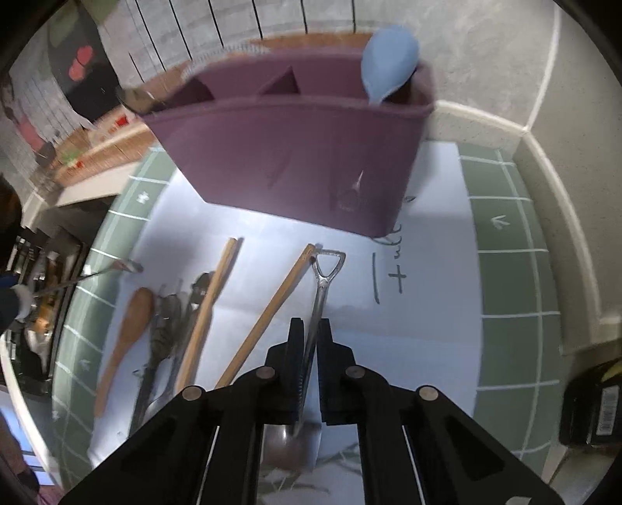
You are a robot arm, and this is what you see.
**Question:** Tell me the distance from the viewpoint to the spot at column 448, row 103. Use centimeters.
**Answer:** 15.8 centimeters

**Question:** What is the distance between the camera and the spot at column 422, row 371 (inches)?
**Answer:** 4.8 inches

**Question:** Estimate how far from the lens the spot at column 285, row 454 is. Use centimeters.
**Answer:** 10.7 centimeters

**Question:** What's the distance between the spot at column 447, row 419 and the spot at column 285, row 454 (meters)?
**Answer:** 0.101 meters

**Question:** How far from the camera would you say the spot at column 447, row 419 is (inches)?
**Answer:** 2.0 inches

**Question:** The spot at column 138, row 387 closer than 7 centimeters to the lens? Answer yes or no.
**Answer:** no

